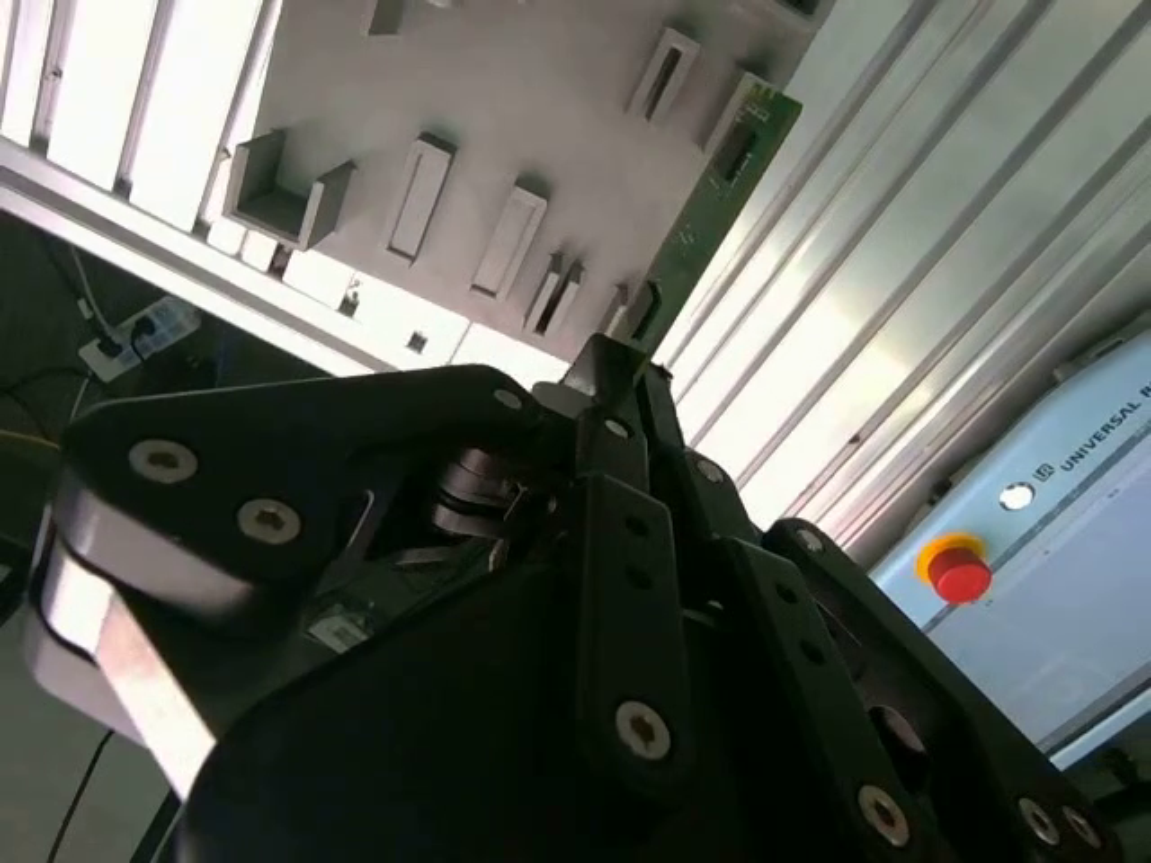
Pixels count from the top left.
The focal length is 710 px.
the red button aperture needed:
3 cm.
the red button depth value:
37 cm.
